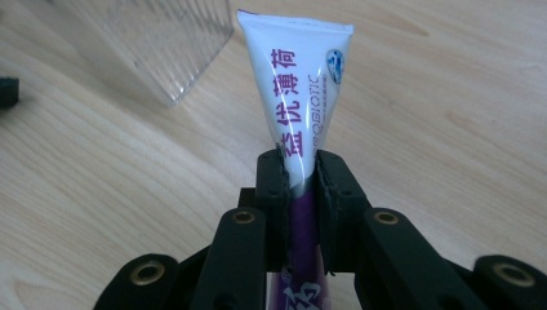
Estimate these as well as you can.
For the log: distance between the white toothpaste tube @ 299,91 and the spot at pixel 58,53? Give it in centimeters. Around 22.7 centimeters
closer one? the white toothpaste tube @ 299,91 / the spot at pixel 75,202 The white toothpaste tube @ 299,91
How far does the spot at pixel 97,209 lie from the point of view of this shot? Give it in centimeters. Around 17.7 centimeters
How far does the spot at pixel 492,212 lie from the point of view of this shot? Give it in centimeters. Around 16.3 centimeters
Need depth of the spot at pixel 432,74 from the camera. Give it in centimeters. Around 19.3 centimeters
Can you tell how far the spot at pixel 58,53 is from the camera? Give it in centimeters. Around 21.7 centimeters
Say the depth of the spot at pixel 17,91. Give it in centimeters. Around 19.4 centimeters
